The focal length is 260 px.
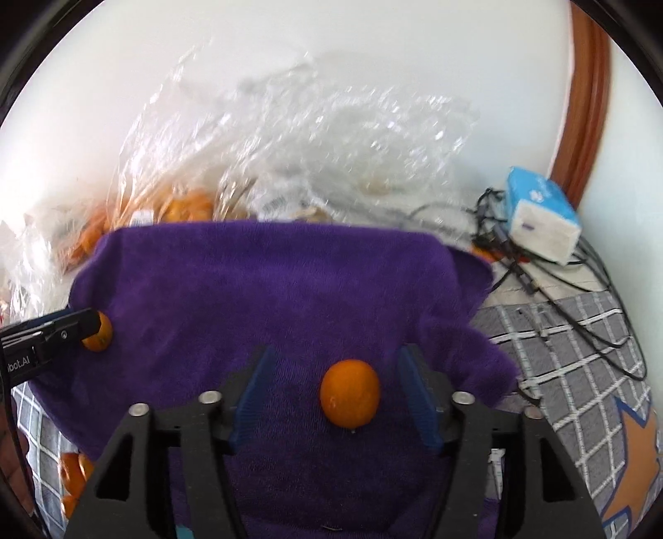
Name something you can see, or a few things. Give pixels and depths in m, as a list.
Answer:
- blue tissue pack [543, 216]: 0.198 m
- purple towel [269, 282]: 0.193 m

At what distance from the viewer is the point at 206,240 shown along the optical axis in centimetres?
20.0

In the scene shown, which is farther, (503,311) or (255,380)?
(503,311)

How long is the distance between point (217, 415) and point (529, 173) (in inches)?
16.67

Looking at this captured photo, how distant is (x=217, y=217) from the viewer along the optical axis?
0.22 metres

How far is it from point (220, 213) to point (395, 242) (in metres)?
0.16

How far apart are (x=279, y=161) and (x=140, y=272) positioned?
0.18 meters

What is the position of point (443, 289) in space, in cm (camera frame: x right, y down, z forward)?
(6.8, 0.4, 15.4)

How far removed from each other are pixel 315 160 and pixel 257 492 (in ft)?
0.90

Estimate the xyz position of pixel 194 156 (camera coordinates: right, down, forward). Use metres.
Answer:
(-0.167, -0.147, 0.240)

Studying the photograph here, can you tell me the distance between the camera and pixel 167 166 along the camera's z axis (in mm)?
238

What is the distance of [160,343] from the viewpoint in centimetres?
15.4

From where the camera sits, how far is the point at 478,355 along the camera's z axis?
111 mm

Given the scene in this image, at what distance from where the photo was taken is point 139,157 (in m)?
0.22

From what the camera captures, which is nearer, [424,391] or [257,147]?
[424,391]

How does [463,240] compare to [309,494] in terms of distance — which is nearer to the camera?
[309,494]

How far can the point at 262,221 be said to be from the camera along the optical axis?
19.6 cm

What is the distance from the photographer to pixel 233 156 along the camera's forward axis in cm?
24.8
